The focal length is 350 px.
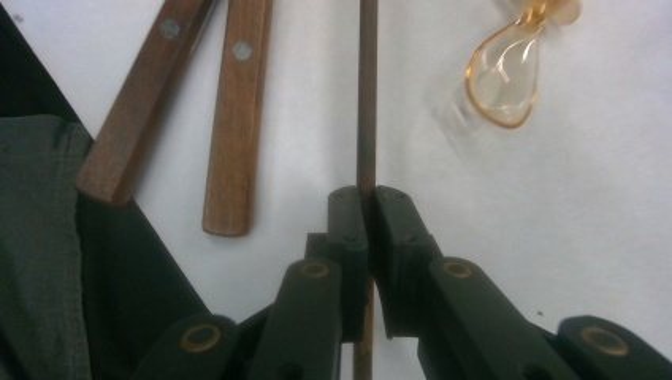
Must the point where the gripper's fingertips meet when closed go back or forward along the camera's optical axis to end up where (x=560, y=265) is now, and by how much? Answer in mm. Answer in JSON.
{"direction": "forward", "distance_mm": 19}

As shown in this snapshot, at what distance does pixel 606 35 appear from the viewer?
0.430 ft

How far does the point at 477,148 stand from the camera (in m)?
0.129

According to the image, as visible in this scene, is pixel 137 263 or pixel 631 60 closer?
pixel 631 60

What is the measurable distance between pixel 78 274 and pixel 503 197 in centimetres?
20.6

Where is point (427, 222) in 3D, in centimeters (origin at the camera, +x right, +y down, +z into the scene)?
(3.4, 1.2, 12.9)

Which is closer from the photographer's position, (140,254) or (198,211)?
(198,211)

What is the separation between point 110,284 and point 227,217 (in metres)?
0.110

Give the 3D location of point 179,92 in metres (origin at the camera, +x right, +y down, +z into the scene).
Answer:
(-0.055, -0.035, 0.121)

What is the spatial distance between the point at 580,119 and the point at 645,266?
63 mm

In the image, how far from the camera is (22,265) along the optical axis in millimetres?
175

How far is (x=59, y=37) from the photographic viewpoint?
120 mm

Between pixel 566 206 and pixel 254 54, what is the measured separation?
0.418 feet

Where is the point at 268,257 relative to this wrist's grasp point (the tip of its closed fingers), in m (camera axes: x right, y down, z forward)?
(-0.033, 0.018, 0.013)

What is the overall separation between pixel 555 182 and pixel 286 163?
0.336ft

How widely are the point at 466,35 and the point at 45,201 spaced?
0.216 metres

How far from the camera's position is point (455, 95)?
0.128 metres

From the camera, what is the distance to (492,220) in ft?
0.426

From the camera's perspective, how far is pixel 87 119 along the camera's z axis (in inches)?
4.75

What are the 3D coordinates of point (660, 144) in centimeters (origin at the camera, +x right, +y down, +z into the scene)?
(12.6, -1.7, 13.3)

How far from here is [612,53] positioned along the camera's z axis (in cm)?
13.1

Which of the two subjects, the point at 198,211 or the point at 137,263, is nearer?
the point at 198,211

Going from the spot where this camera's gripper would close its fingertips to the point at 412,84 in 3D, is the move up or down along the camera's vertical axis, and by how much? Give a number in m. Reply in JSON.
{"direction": "up", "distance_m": 0.046}

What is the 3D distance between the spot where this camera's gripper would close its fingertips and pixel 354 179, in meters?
0.018

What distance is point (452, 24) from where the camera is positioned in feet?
0.419
